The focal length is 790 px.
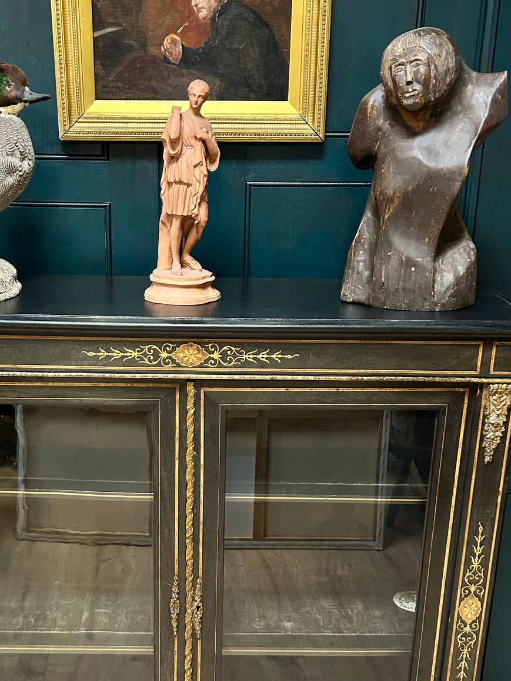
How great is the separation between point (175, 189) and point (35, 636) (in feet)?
3.75

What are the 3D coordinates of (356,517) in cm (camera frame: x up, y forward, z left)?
(-42, 187, -24)

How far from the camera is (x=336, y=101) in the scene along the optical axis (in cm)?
211

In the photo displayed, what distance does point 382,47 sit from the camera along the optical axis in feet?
6.83

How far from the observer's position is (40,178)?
83.0 inches

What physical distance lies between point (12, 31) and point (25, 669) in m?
1.61

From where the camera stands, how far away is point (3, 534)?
182cm

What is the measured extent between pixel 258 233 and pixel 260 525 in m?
0.79

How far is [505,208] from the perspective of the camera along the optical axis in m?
2.20

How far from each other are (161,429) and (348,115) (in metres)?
0.97

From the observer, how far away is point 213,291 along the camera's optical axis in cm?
181

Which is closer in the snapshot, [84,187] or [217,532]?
[217,532]

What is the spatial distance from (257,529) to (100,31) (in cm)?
129

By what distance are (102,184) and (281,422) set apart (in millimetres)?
835

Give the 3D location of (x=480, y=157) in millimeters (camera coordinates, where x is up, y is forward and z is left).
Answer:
(476, 2157, -585)

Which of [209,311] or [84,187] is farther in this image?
[84,187]

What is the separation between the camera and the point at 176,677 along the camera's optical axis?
6.08 feet

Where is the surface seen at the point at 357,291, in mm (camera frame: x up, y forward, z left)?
(111, 1842, -232)

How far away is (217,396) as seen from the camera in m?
1.72

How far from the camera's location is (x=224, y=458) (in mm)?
1765
